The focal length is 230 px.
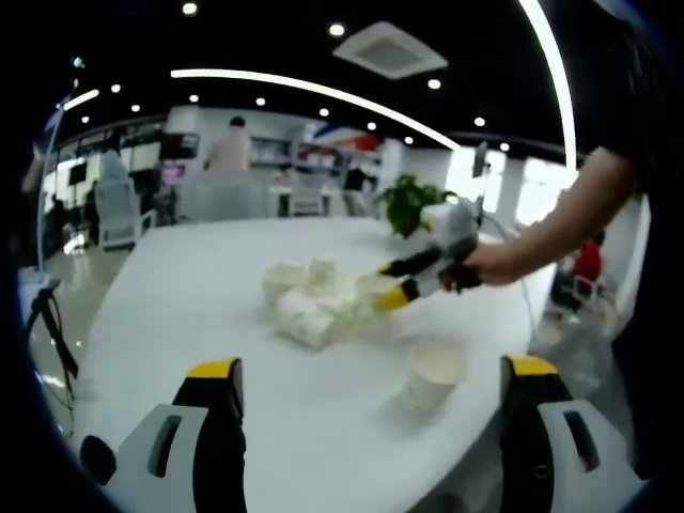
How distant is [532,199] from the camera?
406.8 centimetres

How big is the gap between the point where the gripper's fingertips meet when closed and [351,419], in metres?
0.162

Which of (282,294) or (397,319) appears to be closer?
(282,294)

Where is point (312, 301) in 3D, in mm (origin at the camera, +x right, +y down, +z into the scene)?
(-81, 60, 344)

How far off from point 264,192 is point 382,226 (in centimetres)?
70.3

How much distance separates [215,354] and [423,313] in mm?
406

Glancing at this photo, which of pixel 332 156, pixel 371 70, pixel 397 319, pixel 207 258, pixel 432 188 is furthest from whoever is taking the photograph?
pixel 332 156

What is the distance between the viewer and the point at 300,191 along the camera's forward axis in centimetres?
292.3

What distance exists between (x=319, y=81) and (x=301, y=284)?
14.173 ft

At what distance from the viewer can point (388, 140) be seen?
5978 millimetres

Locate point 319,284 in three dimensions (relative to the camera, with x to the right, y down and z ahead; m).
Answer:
(-0.094, 0.045, 0.463)

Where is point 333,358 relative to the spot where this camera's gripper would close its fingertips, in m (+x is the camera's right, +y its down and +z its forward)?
(-0.043, 0.090, 0.190)

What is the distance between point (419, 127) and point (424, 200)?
15.797 ft

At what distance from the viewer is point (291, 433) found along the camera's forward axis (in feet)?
0.610

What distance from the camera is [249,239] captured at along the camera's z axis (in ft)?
2.493

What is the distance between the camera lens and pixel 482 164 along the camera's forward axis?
5.918 feet

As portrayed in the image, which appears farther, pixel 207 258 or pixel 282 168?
pixel 282 168

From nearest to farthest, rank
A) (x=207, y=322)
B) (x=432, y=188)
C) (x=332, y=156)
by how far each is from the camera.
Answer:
(x=207, y=322), (x=432, y=188), (x=332, y=156)

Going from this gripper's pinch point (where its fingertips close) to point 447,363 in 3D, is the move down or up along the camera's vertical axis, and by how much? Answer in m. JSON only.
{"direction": "down", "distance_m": 0.058}

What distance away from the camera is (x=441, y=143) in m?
5.504

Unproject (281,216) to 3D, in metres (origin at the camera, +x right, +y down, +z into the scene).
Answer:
(-1.116, -0.628, 2.875)

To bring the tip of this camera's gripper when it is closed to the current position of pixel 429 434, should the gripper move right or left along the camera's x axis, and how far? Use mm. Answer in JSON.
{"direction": "right", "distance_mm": 78}

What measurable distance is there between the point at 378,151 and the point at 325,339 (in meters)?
6.513

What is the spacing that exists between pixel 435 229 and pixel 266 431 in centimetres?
33.2

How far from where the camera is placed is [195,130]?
10.576 feet

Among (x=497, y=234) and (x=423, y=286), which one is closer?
(x=423, y=286)

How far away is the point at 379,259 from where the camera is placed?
77.5cm
